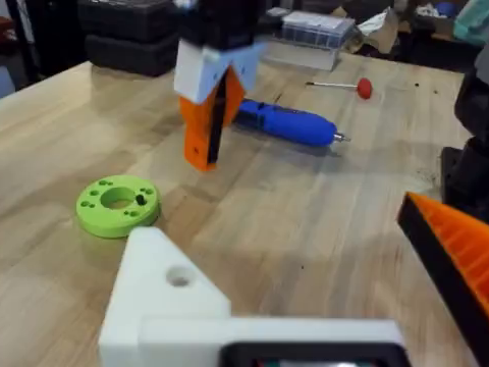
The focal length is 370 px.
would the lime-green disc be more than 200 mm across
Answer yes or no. no
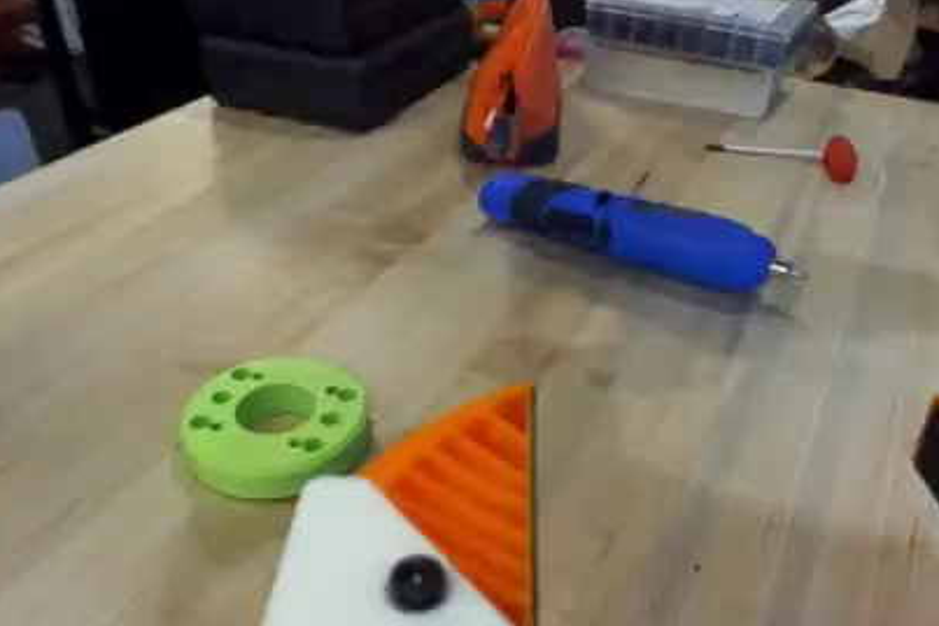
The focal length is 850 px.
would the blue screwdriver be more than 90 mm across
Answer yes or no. no
